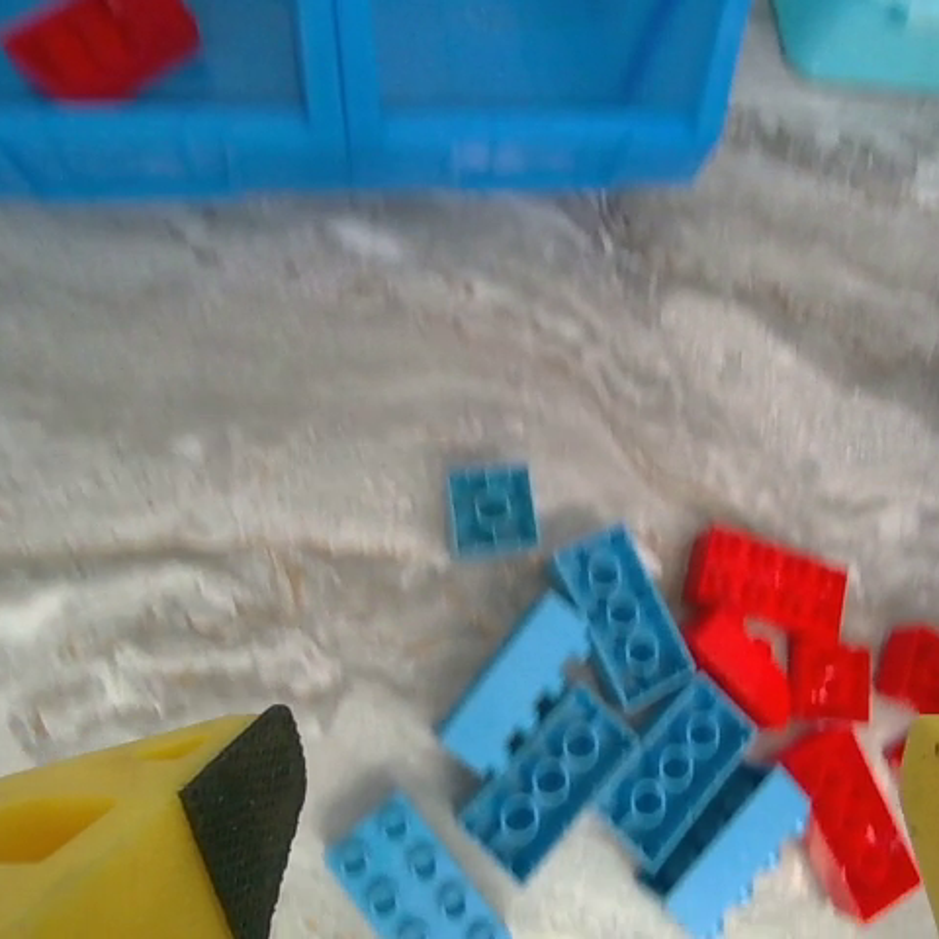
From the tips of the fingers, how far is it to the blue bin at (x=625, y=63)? That's about 37.6 cm.
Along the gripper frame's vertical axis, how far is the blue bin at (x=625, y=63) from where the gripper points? The up/down move of the end effector in its own frame that lines it up with the blue bin at (x=625, y=63) is 9.1 cm up.
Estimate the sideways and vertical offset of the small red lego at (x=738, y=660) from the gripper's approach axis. The gripper should go 5.4 cm right and 11.6 cm down.
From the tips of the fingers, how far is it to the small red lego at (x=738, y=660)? That's about 20.6 cm.
